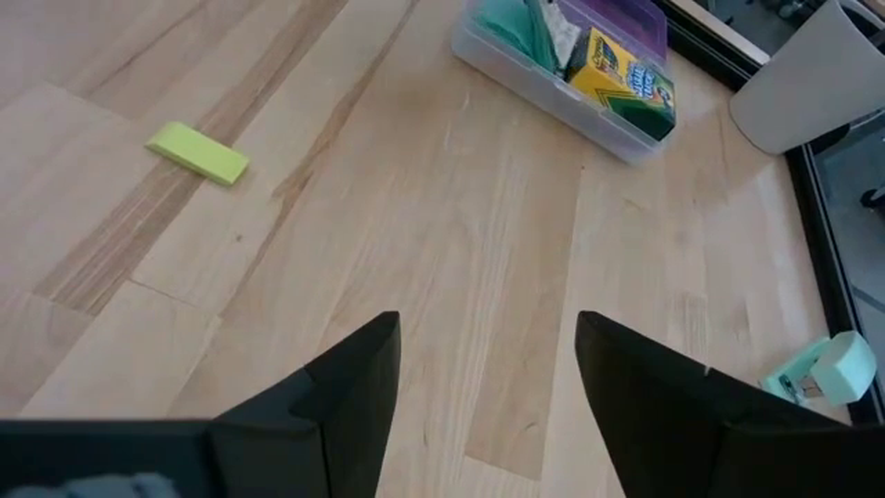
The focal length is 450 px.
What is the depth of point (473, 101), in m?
0.365
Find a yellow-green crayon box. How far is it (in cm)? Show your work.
Position in the image: (606, 74)
Endpoints: (574, 50), (676, 118)
Size in the image = √((676 − 574)² + (118 − 50)²) = 123 px
Physical size ≈ 10.5 cm
Depth = focal length × physical size ÷ size in the image = 450 × 10.5 ÷ 123 = 38.4 cm
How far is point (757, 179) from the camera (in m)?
0.512
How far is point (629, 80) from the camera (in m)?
0.385
